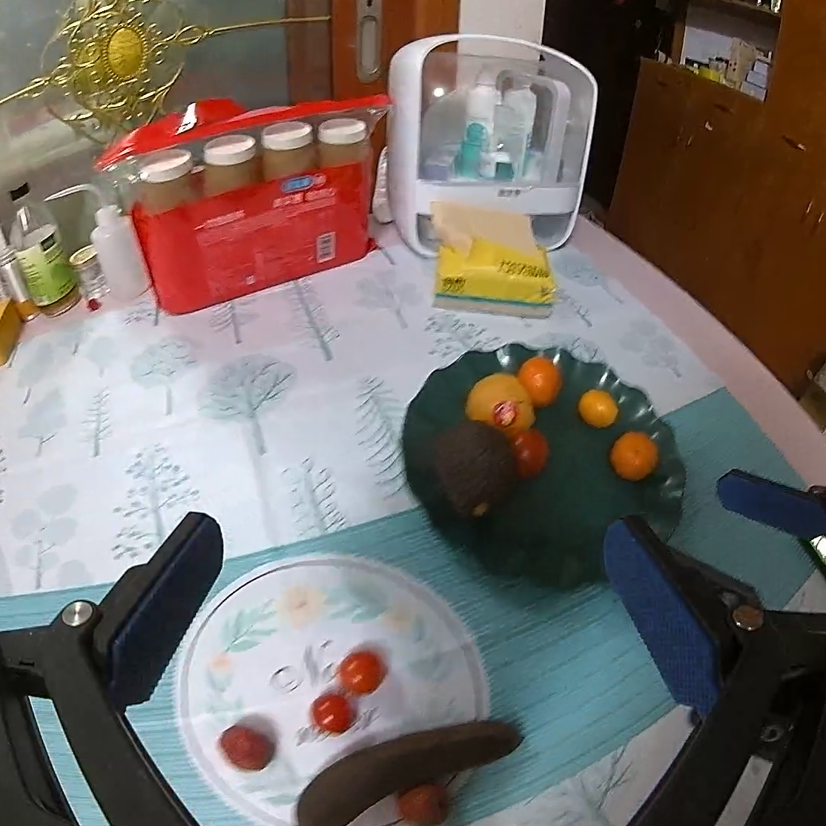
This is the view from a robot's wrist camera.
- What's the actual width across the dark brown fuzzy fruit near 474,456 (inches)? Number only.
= 2.1
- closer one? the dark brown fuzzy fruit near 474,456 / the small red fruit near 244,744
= small red fruit
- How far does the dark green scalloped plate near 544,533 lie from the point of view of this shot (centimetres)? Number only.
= 31.3
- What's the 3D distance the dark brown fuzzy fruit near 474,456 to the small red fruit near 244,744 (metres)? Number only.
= 0.234
